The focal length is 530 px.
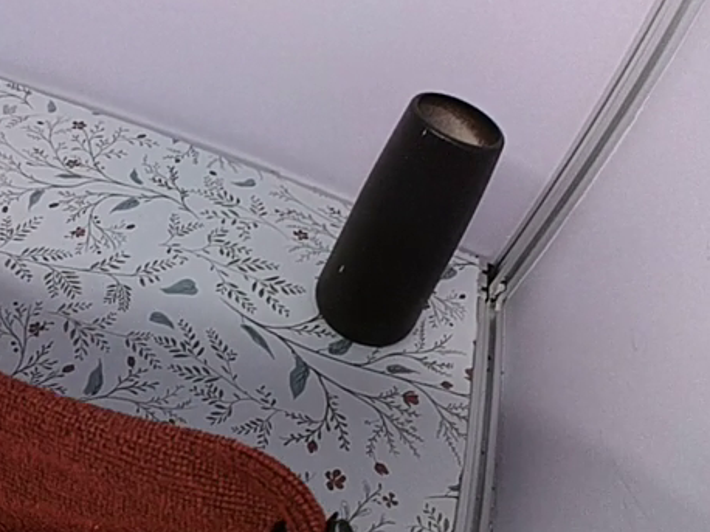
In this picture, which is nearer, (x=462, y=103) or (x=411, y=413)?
(x=462, y=103)

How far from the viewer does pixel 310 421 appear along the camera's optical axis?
15.63 inches

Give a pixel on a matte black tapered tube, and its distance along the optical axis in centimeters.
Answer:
(411, 219), 37.3 centimeters

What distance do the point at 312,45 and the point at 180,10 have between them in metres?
0.150

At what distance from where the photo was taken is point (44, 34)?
1.756 feet

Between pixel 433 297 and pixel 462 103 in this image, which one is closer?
pixel 462 103

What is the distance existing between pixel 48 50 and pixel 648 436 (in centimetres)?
73.3

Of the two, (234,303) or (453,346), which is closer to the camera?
(234,303)

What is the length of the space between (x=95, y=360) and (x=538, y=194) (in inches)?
18.82

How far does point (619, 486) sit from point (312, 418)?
0.233 metres

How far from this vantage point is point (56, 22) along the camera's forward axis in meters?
0.523

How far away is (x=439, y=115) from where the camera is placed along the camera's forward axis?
1.136 ft

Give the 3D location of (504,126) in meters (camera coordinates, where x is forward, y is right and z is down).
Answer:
(0.525, 0.157, -0.144)

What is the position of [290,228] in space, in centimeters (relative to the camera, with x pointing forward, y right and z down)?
(53.8, -6.6, -3.8)

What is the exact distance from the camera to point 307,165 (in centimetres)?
59.8

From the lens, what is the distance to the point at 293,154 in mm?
595

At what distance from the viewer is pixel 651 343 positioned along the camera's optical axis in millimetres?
324

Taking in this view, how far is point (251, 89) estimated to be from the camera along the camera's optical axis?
549 millimetres
